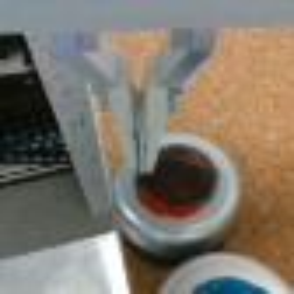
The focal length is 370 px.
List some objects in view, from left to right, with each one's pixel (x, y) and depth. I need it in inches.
black keyboard: [29, 131], 67.9 in
gray metal bar: [68, 92], 41.7 in
silver metal plate: [92, 264], 25.0 in
white round container: [190, 274], 6.3 in
white round container: [204, 229], 6.9 in

